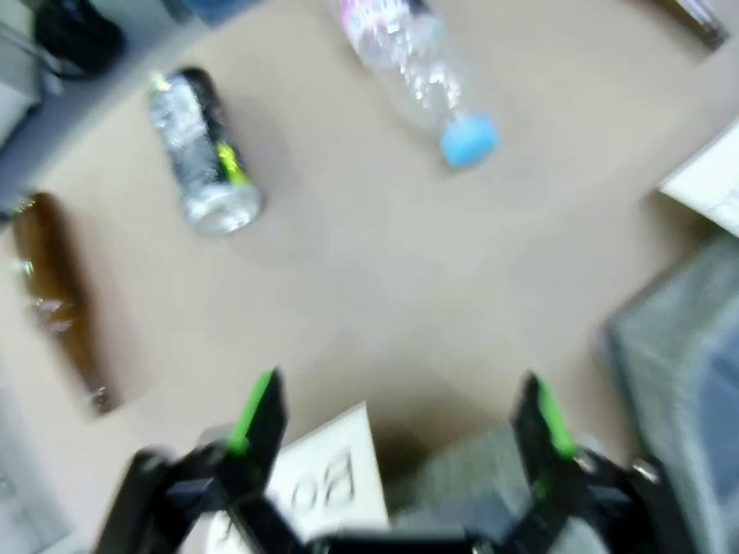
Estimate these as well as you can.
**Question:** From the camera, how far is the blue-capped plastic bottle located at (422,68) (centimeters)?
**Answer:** It's 25.4 cm away.

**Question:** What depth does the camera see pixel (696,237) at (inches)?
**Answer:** I'd estimate 8.8 in.

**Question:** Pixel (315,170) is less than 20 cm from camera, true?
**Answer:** No

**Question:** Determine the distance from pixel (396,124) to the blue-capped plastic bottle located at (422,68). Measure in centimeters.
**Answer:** 4.4 cm or so.

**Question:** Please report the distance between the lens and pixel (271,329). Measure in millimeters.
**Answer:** The depth is 269 mm.

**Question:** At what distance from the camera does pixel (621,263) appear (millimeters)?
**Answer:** Roughly 235 mm from the viewpoint.

